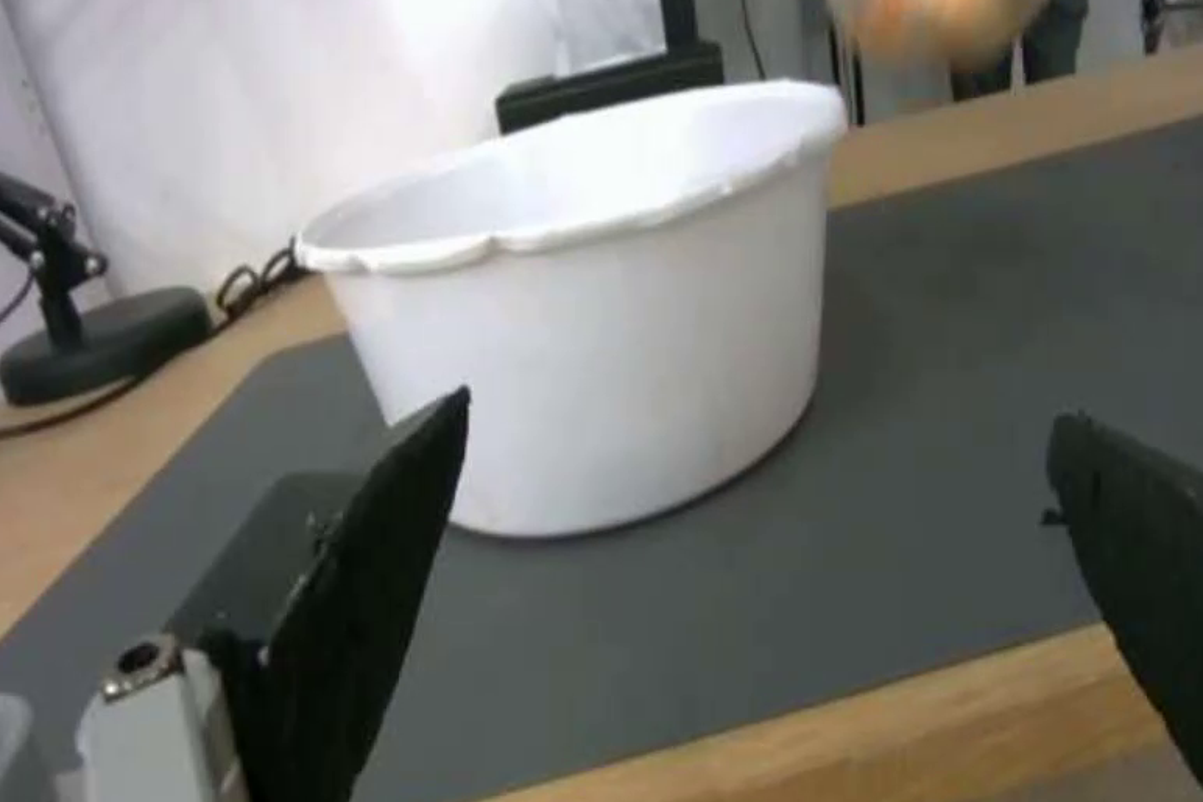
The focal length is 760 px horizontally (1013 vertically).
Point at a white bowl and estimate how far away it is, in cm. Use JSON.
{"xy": [605, 327], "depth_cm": 23.6}
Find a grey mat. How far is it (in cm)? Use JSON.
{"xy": [1043, 343], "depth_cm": 32.8}
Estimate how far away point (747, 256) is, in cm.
24.6
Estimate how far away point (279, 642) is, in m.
0.077
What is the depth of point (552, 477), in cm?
26.1
